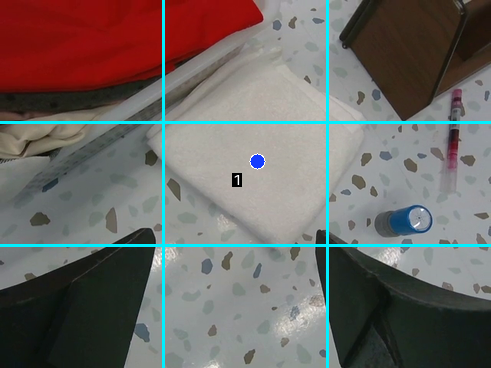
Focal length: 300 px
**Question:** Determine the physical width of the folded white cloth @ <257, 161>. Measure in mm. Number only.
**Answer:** 183

